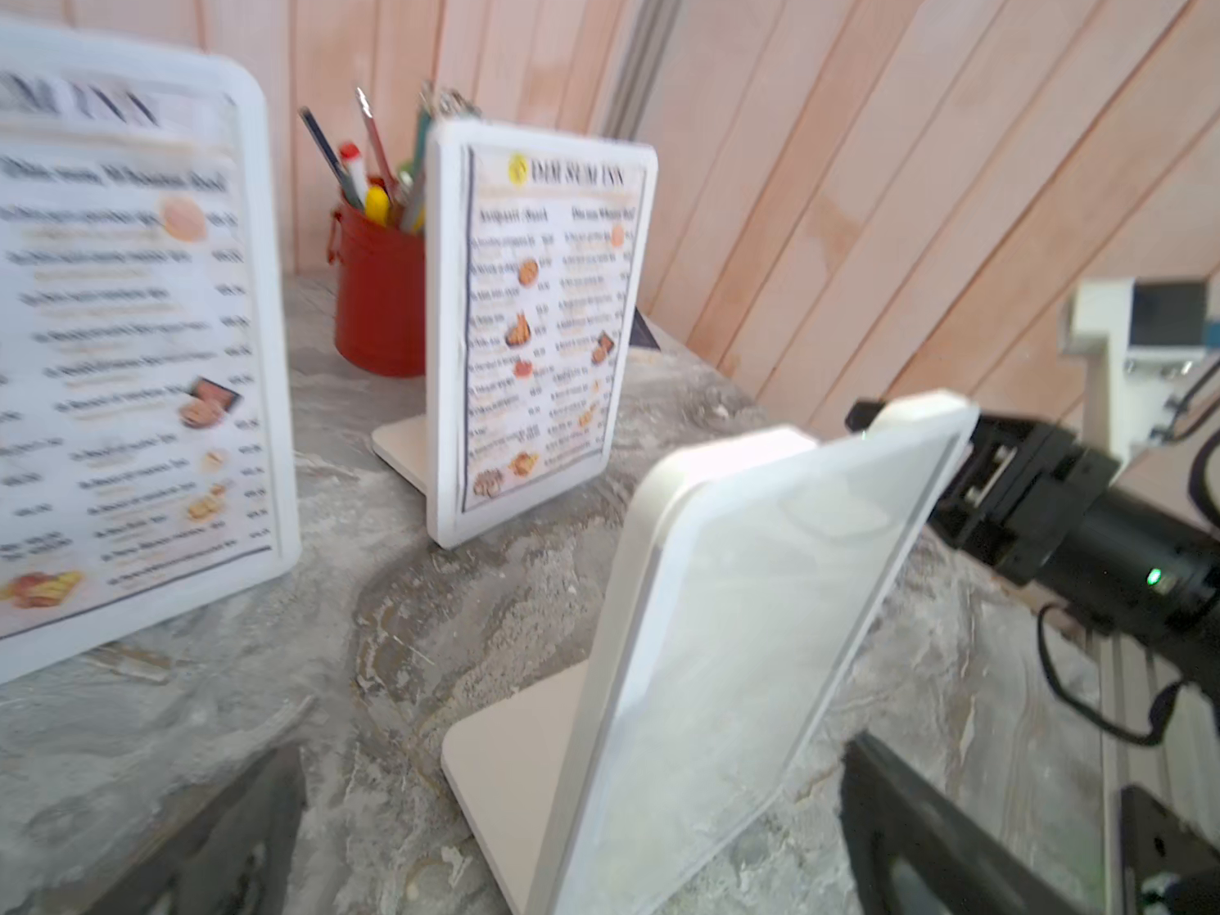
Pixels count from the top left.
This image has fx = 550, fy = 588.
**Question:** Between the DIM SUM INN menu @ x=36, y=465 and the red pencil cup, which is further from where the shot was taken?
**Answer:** red pencil cup

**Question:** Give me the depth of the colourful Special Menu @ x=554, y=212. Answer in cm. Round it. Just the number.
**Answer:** 30

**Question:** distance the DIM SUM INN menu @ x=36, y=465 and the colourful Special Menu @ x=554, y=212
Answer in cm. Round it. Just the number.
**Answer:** 25

